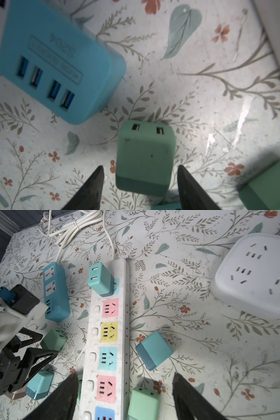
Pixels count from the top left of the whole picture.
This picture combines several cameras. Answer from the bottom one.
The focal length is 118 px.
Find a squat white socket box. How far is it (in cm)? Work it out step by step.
Pixel: (258, 275)
Endpoints: (254, 233), (254, 315)
Size in the image = 315 - 233 = 82 px
True size ~ 10.9 cm
Depth = focal length * true size / size in the image = 118 * 10.9 / 82 = 15.7 cm
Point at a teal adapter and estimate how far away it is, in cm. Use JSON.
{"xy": [99, 280], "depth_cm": 19.2}
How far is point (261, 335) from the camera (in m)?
0.160
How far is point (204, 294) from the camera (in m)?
0.199
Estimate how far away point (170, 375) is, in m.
0.186
